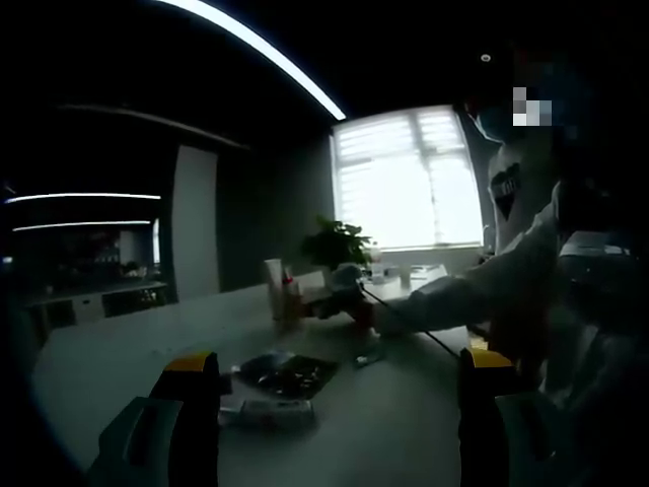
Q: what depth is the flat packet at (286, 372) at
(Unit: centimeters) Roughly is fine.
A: ~32 cm
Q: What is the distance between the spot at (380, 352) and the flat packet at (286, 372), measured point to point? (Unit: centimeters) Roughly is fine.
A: ~18 cm
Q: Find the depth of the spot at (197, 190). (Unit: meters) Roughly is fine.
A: ~2.50 m
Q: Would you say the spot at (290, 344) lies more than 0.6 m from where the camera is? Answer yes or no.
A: no
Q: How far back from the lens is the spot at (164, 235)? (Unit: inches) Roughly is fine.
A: ~90 in
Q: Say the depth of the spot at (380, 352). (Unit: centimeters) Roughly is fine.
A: ~38 cm
